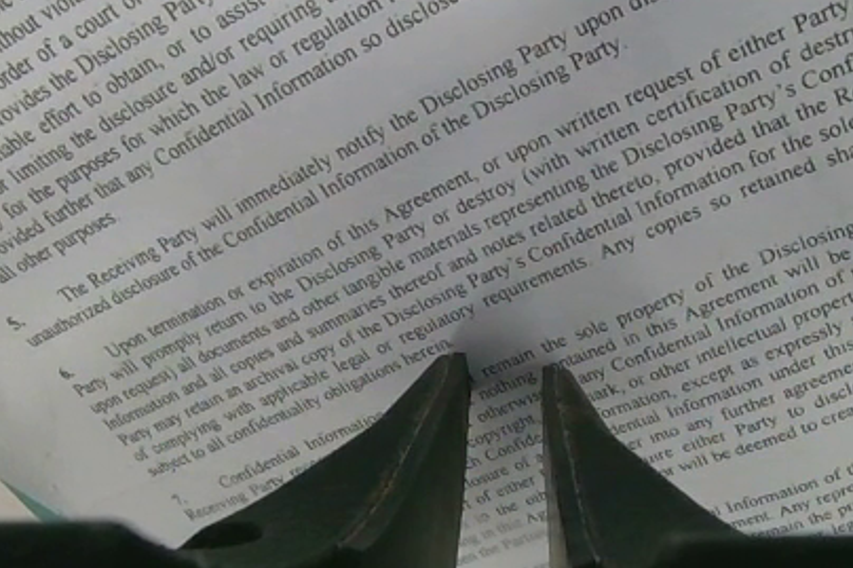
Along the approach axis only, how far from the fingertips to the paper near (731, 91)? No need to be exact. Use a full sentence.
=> The approach depth from the fingertips to the paper is about 2 cm.
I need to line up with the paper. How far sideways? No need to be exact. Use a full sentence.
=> The arm's lateral step to align the jaws with the paper is 4 cm right.
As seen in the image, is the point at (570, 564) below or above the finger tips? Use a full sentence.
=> The point at (570, 564) appears below the finger tips in the image.
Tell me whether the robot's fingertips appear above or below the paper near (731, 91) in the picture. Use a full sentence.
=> In the picture, the robot's fingertips are below the paper near (731, 91).
